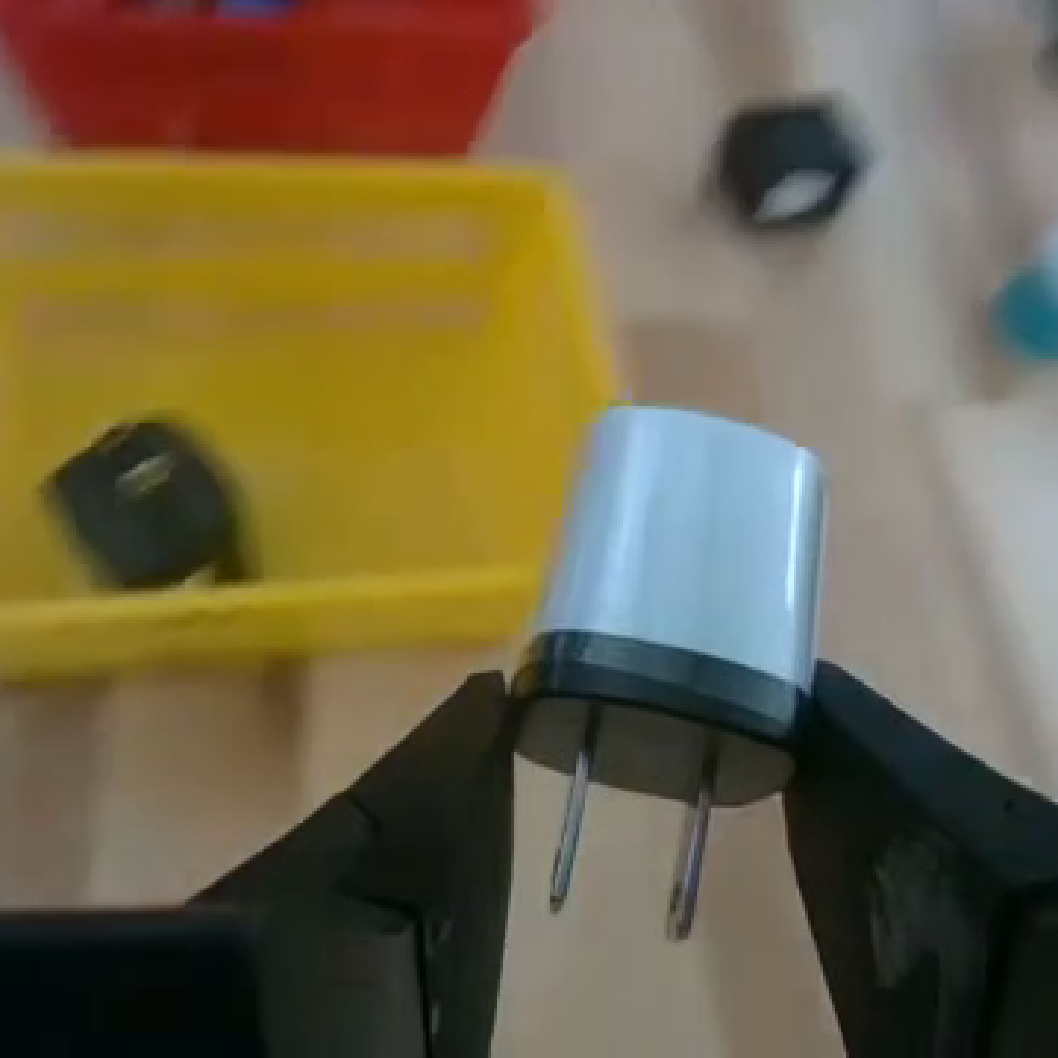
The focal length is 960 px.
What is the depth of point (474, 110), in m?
0.291
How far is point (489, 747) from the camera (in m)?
0.083
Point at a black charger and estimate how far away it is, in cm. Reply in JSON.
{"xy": [148, 506], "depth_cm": 19.2}
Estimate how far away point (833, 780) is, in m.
0.086
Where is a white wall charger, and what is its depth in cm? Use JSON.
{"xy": [686, 601], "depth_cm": 9.1}
